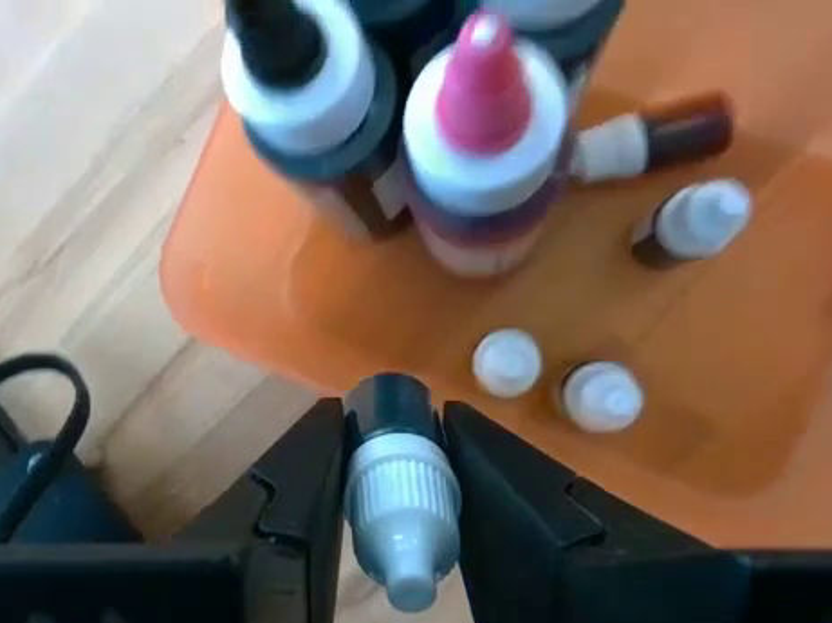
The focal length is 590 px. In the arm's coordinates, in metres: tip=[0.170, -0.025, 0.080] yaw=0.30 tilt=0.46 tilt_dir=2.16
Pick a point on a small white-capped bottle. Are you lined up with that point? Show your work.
Small white-capped bottle: pixel (394, 488)
Where the gripper would land: (402, 431)
Offset right in the image ~ 0.001 m
Offset up in the image ~ -0.004 m
Image right, in the arm's axes = (cos(yaw), sin(yaw)) = (cos(0.30), sin(0.30)) = (0.955, 0.296)
Image up, in the arm's axes = (-sin(yaw), cos(yaw)) = (-0.296, 0.955)
Move = offset right * image right + offset up * image up = 0.001 * (0.955, 0.296) + (-0.004) * (-0.296, 0.955) = (0.002, -0.004) m
Target = tip + move = (0.170, -0.025) + (0.002, -0.004) = (0.172, -0.029) m
Length of the move = sqrt(0.002**2 + (-0.004)**2) = 0.004 m
Lined up (within 0.02 m)? 0.004 < 0.02, so yes
